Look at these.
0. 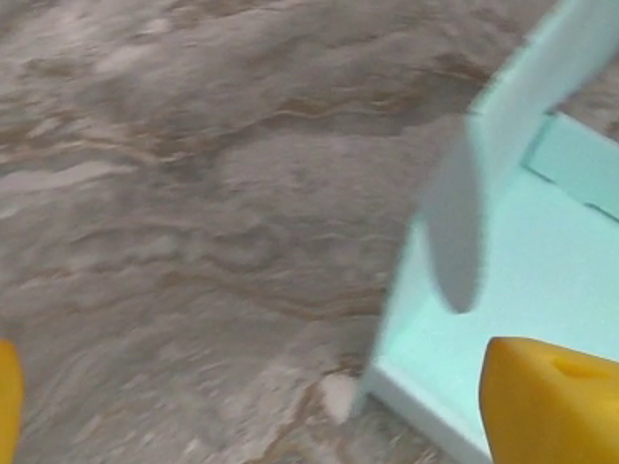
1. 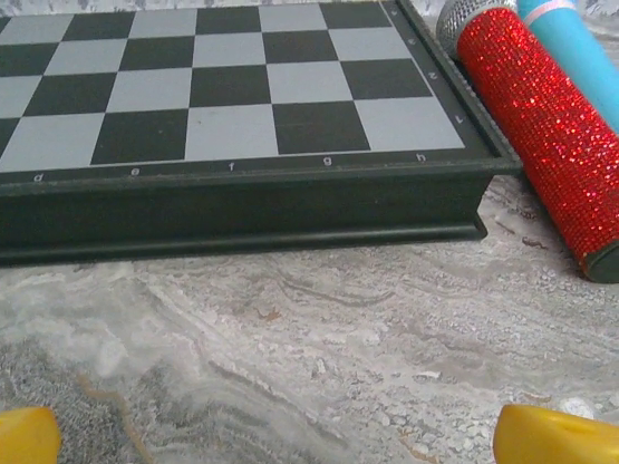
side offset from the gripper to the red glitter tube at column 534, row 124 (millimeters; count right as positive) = 132
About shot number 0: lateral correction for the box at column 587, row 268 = right
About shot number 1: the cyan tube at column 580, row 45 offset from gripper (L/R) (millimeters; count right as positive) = 186
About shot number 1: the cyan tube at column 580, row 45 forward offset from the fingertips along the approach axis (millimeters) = 228
